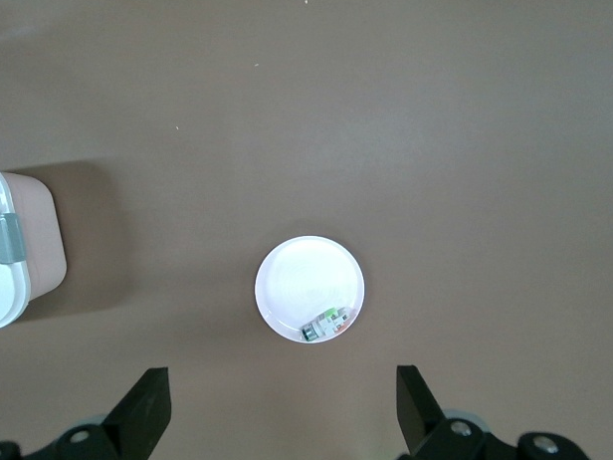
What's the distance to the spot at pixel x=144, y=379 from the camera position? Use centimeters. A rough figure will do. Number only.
14
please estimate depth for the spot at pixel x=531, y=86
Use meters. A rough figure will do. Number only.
0.64
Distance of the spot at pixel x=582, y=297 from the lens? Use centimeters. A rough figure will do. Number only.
67
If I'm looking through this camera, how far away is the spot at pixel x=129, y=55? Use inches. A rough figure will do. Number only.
25
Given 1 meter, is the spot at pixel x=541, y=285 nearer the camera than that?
yes
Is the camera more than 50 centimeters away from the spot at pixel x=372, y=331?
yes
